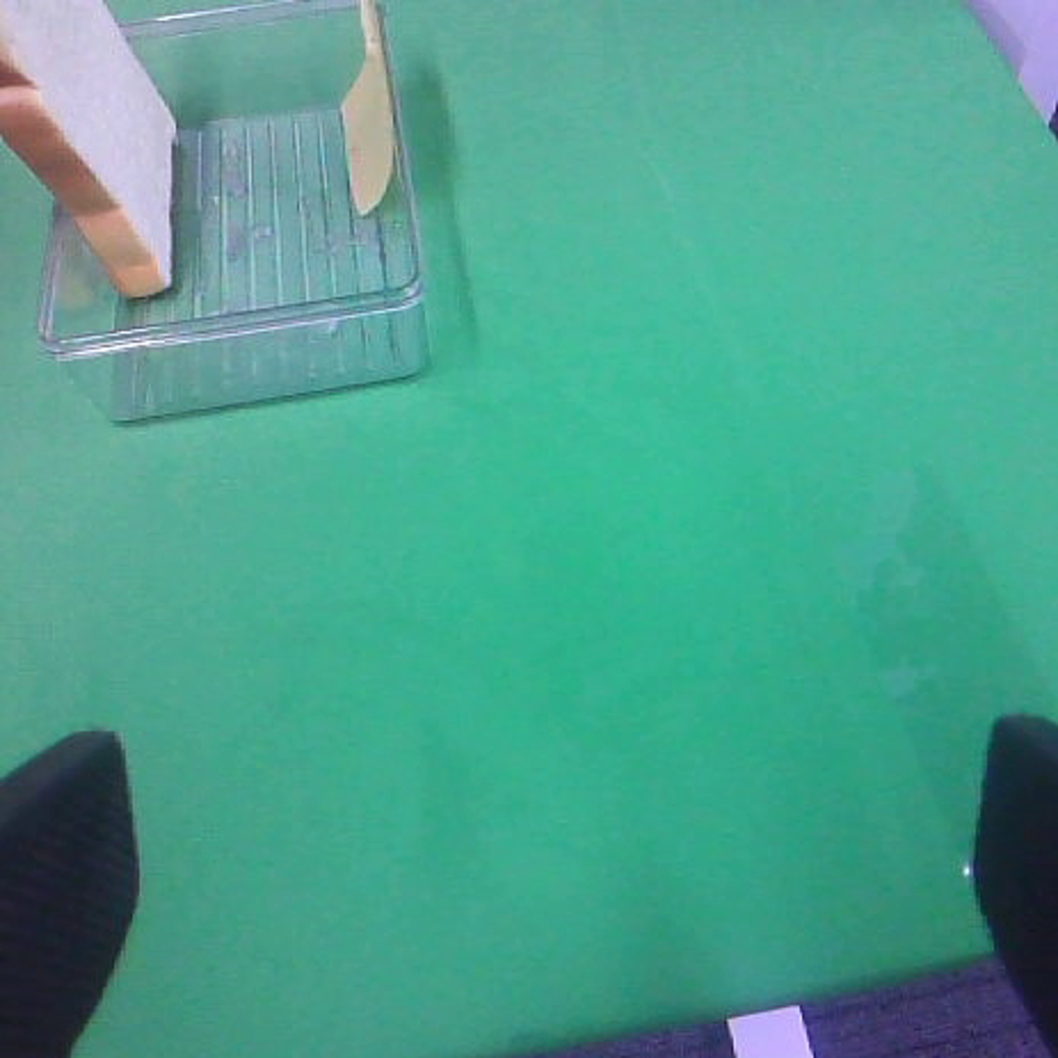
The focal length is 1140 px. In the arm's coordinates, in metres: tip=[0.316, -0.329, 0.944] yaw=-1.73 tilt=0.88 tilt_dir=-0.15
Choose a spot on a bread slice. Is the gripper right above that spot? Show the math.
Bread slice: at (49, 67)
Going straight down, the gripper lands at: (543, 1015)
Error right in the picture ≈ -0.165 m
Error up in the picture ≈ 0.291 m
Picture right, in the arm's axes = (cos(yaw), sin(yaw)) = (cos(-1.73), sin(-1.73)) = (-0.159, -0.987)
Picture up, in the arm's axes = (-sin(yaw), cos(yaw)) = (0.987, -0.159)
Move = error right × picture right + error up × picture up = -0.165 × (-0.159, -0.987) + 0.291 × (0.987, -0.159) = (0.313, 0.117) m
Target = tip + move = (0.316, -0.329) + (0.313, 0.117) = (0.629, -0.212) m
Distance to move = √(0.313² + 0.117²) = 0.334 m
Lined up (within 0.02 m)? 0.334 ≥ 0.02, so no
